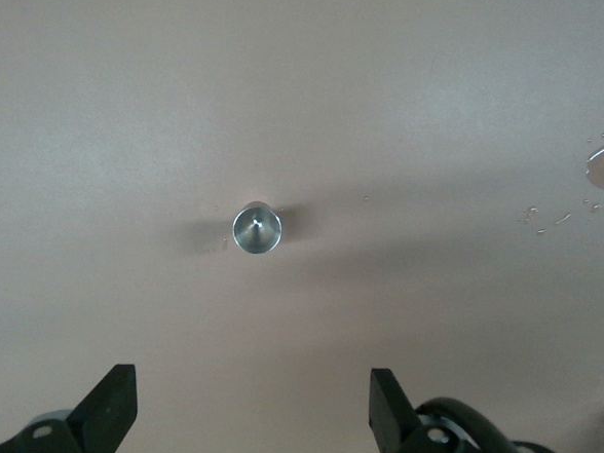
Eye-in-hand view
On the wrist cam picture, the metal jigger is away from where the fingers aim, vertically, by 5.3cm up.
